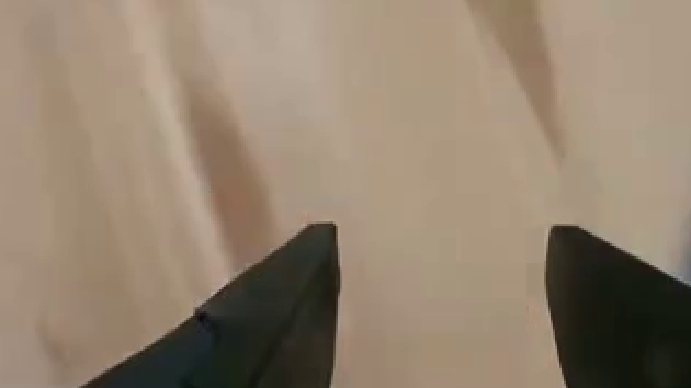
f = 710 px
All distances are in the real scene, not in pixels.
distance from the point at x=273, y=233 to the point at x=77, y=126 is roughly 6.7 centimetres
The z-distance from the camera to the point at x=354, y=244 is 21.6 centimetres.
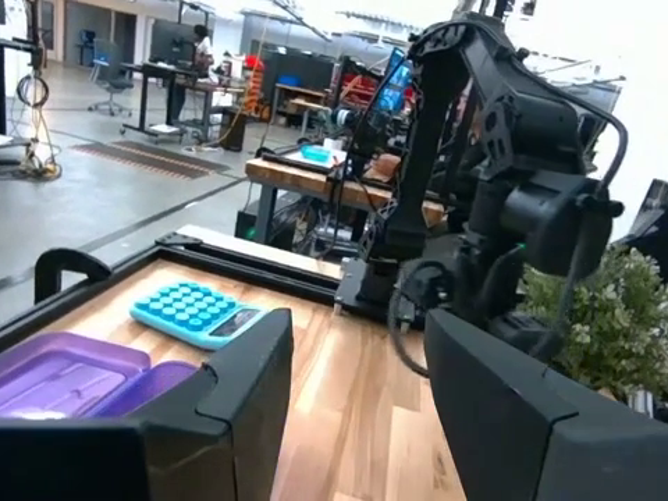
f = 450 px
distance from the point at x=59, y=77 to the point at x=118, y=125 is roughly 94.5 centimetres
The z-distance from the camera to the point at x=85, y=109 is 572.6 centimetres.
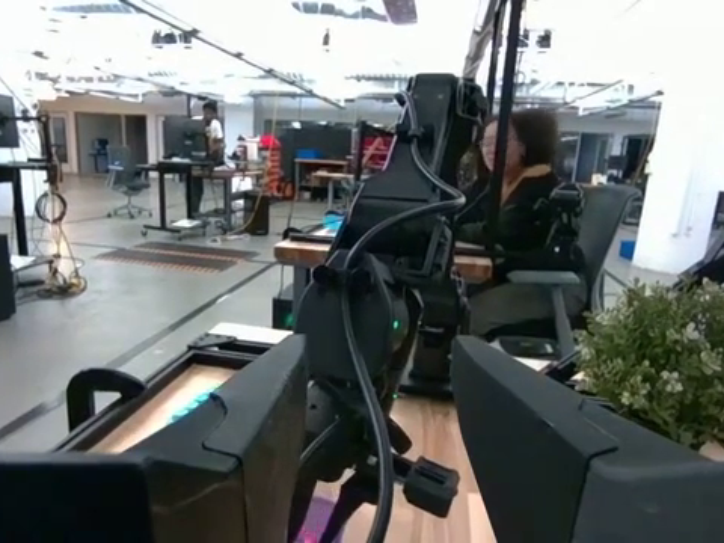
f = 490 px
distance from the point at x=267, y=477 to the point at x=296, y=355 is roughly 2.7 centimetres
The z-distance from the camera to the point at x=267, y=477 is 6.7 centimetres.
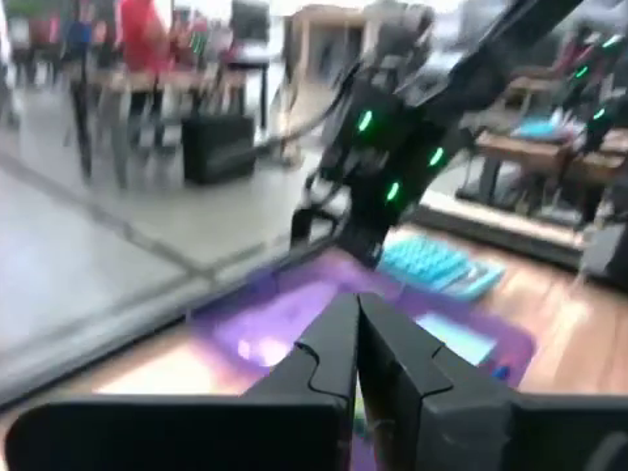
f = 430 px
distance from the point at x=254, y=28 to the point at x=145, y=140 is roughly 151.6 centimetres
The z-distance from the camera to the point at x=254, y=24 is 413.1 centimetres.
